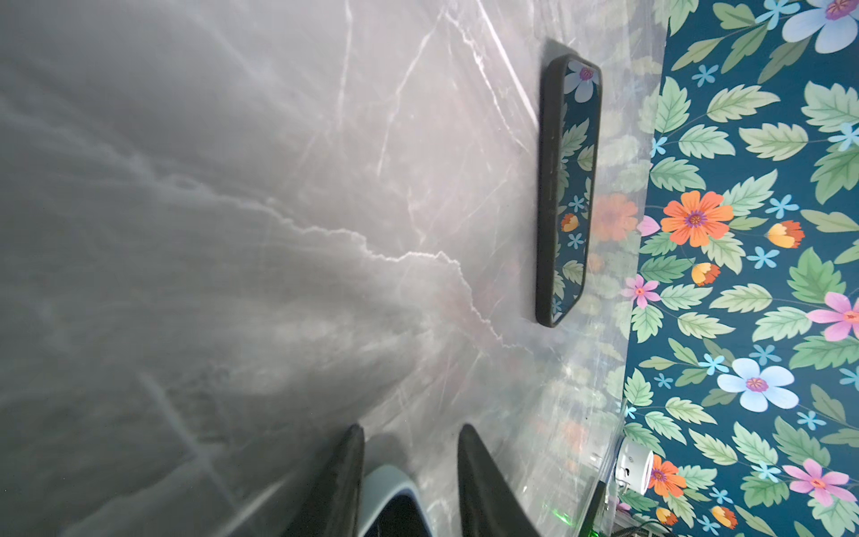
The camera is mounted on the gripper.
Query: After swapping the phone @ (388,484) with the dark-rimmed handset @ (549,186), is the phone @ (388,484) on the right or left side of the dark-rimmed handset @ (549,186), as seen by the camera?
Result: right
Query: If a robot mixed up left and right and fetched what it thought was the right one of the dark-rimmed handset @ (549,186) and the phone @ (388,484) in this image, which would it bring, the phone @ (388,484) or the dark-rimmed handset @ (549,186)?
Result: the phone
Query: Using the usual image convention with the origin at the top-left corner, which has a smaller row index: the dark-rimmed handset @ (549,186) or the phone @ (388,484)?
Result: the dark-rimmed handset
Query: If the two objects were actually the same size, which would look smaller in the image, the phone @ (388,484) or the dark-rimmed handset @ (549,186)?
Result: the dark-rimmed handset
